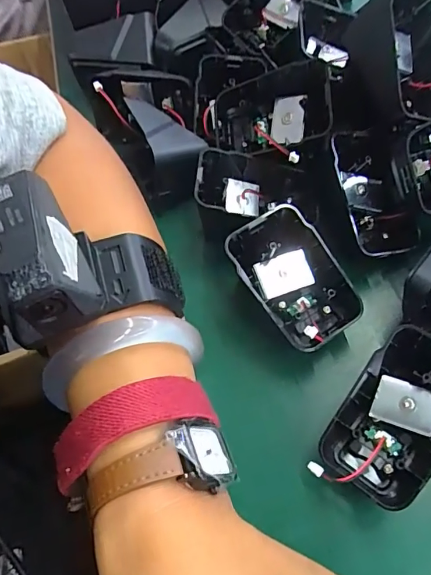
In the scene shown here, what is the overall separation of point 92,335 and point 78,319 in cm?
1.3

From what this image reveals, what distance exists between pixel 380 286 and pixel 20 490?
0.857 ft

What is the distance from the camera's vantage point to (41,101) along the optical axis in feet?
0.70

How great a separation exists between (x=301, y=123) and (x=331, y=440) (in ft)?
0.58

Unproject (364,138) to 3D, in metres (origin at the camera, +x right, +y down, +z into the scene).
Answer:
(0.082, -0.081, 0.249)

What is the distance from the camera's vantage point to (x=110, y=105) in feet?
0.95

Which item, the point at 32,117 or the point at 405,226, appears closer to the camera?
the point at 32,117

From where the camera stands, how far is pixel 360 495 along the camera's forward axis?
0.20 metres

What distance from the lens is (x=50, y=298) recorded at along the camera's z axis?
0.473 ft

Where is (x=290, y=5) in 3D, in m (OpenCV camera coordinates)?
(0.052, -0.190, 0.319)

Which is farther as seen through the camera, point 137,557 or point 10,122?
point 10,122

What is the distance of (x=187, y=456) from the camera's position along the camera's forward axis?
0.492 ft

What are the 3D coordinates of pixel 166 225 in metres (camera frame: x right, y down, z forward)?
(-0.030, -0.037, 0.283)

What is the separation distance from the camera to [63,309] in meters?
0.15

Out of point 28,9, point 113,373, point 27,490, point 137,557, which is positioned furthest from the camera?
point 28,9

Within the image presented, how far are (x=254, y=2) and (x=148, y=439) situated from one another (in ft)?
0.98

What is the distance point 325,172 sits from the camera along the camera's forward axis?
0.26m

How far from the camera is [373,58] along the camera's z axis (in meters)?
0.24

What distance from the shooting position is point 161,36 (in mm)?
320

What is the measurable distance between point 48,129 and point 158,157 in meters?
0.07

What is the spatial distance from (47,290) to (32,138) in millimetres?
96

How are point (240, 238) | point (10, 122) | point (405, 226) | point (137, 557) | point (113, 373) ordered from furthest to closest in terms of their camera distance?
point (405, 226)
point (240, 238)
point (10, 122)
point (113, 373)
point (137, 557)
